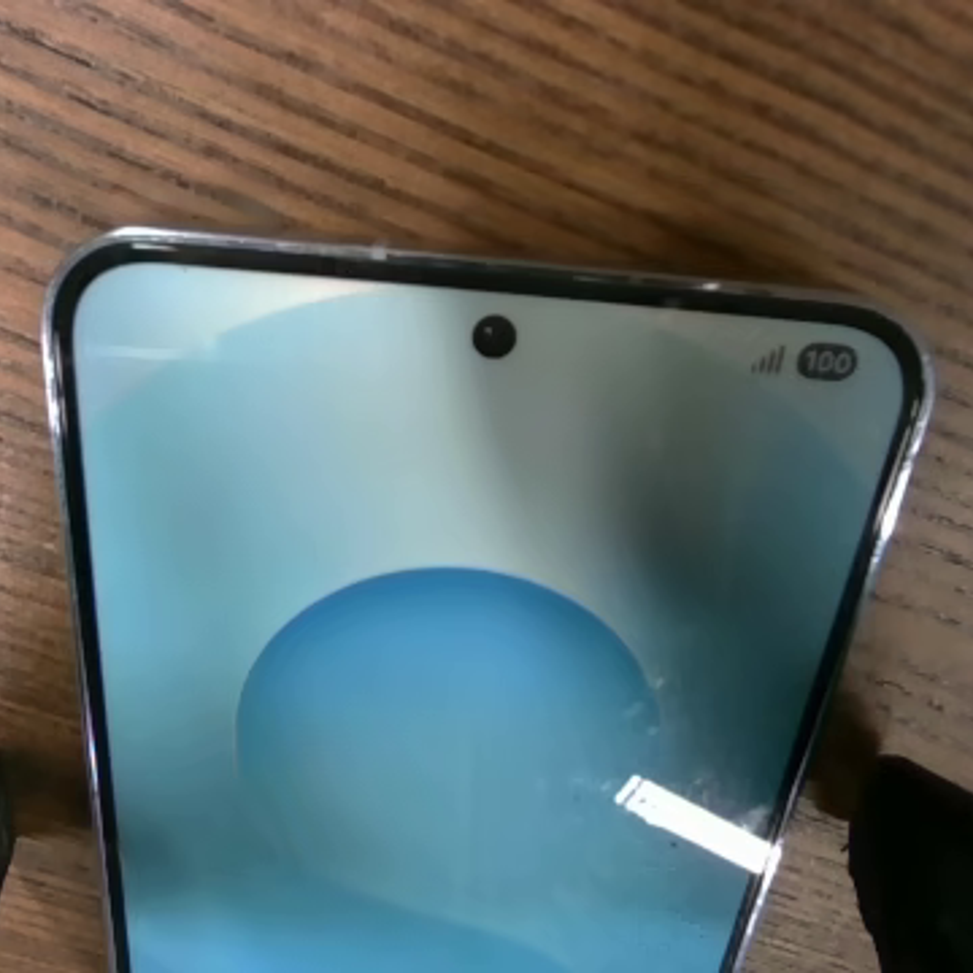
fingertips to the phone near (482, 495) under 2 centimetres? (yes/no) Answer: no
